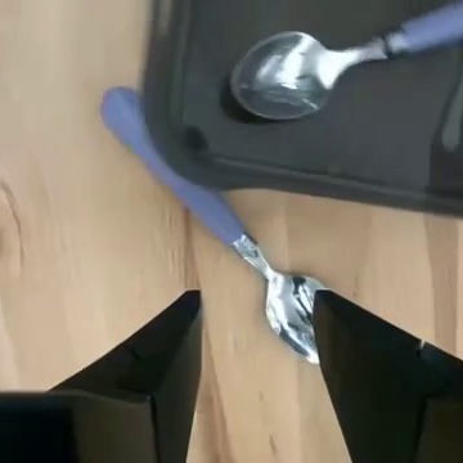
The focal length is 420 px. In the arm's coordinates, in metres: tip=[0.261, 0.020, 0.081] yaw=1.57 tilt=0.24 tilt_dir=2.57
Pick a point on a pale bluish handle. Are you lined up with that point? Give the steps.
Pale bluish handle: pixel (201, 211)
Where the gripper would land: (223, 242)
Offset right in the picture ≈ -0.010 m
Offset up in the picture ≈ 0.015 m
Picture right, in the arm's axes = (cos(yaw), sin(yaw)) = (cos(1.57), sin(1.57)) = (0.001, 1.000)
Picture up, in the arm's axes = (-sin(yaw), cos(yaw)) = (-1.000, 0.001)
Move = offset right × picture right + offset up × picture up = -0.010 × (0.001, 1.000) + 0.015 × (-1.000, 0.001) = (-0.015, -0.010) m
Target = tip + move = (0.261, 0.020) + (-0.015, -0.010) = (0.246, 0.010) m
Distance to move = √((-0.015)² + (-0.010)²) = 0.018 m
Lined up (within 0.02 m)? 0.018 < 0.02, so yes
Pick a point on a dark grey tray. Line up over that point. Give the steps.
Dark grey tray: pixel (356, 142)
Where the gripper would land: (223, 242)
Offset right in the picture ≈ 0.065 m
Offset up in the picture ≈ 0.047 m
Picture right, in the arm's axes = (cos(yaw), sin(yaw)) = (cos(1.57), sin(1.57)) = (0.001, 1.000)
Picture up, in the arm's axes = (-sin(yaw), cos(yaw)) = (-1.000, 0.001)
Move = offset right × picture right + offset up × picture up = 0.065 × (0.001, 1.000) + 0.047 × (-1.000, 0.001) = (-0.047, 0.065) m
Target = tip + move = (0.261, 0.020) + (-0.047, 0.065) = (0.214, 0.085) m
Distance to move = √((-0.047)² + 0.065²) = 0.080 m
Already lined up (within 0.02 m)? 0.080 ≥ 0.02, so no
